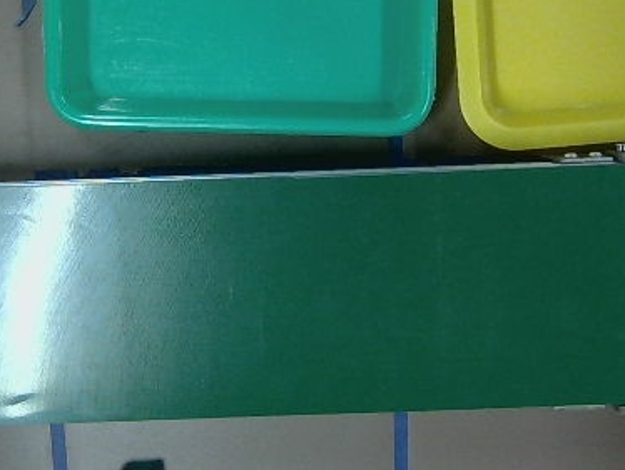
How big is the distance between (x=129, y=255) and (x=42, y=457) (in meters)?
0.198

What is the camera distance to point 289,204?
466 millimetres

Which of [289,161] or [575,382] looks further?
[289,161]

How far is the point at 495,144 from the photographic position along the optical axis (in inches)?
19.48

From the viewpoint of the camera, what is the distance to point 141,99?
0.526 meters

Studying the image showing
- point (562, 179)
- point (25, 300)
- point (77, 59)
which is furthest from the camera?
point (77, 59)

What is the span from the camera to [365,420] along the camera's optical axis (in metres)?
0.561

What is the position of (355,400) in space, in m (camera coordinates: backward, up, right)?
(-0.484, -0.102, 0.026)

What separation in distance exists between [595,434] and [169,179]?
1.139ft

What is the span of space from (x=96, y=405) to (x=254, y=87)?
0.746 ft

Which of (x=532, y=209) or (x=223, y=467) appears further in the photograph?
(x=223, y=467)

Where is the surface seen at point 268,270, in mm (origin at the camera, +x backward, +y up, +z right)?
(-475, -21, -27)

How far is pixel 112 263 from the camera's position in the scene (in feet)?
1.572

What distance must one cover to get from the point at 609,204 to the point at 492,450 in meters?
0.206

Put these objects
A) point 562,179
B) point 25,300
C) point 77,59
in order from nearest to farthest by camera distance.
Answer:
point 562,179 < point 25,300 < point 77,59

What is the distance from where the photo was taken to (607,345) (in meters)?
0.473

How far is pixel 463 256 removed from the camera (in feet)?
1.532

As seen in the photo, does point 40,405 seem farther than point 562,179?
Yes

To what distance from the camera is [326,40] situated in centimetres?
51.4

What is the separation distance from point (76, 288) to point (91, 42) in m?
0.166

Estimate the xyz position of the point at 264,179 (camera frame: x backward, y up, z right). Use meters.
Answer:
(-0.464, 0.033, -0.028)

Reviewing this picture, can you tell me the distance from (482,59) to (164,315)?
0.259m

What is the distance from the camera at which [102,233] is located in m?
0.476
